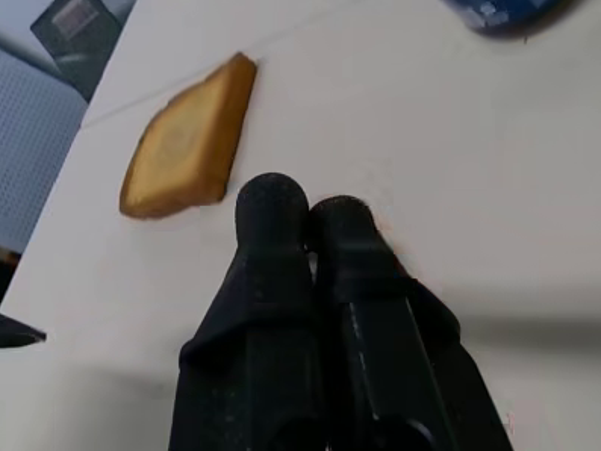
> quick q: pixel (430, 162) under 5 inches from the cam?
Options: No | Yes
No
> Estimate how far from the lens pixel (574, 182) is.
Options: 2 inches | 8 inches | 4 inches | 1 inch
8 inches
> Between pixel (430, 162) and pixel (597, 397), what's the distance?
Options: 7 inches | 5 inches | 10 inches | 3 inches
5 inches
> Does pixel (521, 223) sit beyond the 6 inches mark from the camera?
Options: Yes | No
Yes
> In the actual world, pixel (244, 291) is how far from pixel (574, 182)?
Options: 7 inches | 13 inches | 4 inches
7 inches
> Please report the distance between the lens and pixel (597, 397).
Options: 10 inches | 7 inches
7 inches
